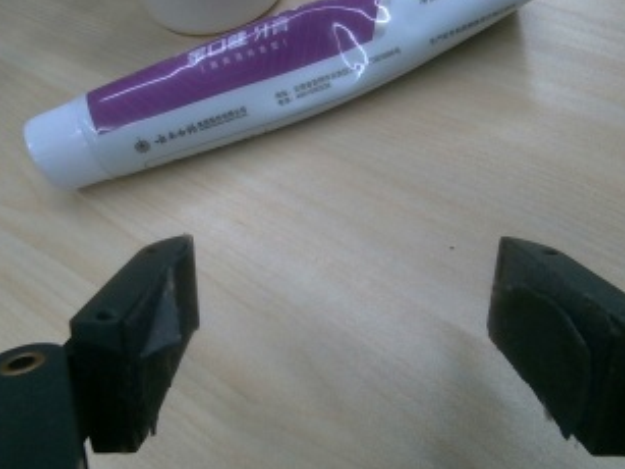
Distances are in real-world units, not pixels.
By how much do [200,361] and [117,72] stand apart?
0.139 metres

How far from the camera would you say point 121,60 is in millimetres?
197

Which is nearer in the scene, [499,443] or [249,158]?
[499,443]

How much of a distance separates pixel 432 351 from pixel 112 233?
110 mm

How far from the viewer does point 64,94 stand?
0.624 ft

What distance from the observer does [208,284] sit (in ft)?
0.451

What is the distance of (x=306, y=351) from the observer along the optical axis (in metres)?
0.124

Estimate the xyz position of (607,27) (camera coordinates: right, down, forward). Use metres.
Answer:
(0.116, -0.082, 0.175)

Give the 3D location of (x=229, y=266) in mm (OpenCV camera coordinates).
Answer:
(-26, 10, 140)

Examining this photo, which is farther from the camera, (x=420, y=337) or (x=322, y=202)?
(x=322, y=202)

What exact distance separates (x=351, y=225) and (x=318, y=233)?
0.035 feet

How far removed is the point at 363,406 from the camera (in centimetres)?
11.5

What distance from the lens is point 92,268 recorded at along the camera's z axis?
0.474 ft

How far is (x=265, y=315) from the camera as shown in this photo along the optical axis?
13.0 centimetres

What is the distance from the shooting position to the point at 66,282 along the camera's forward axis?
5.63 inches

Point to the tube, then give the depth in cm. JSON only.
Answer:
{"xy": [279, 72], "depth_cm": 14.9}

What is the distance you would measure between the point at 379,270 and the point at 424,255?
1.4 centimetres

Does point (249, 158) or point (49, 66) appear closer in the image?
point (249, 158)
